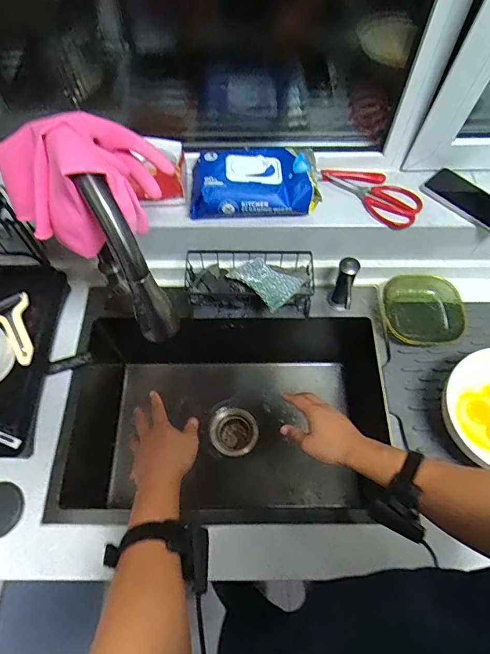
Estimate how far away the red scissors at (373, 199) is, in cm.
78.0
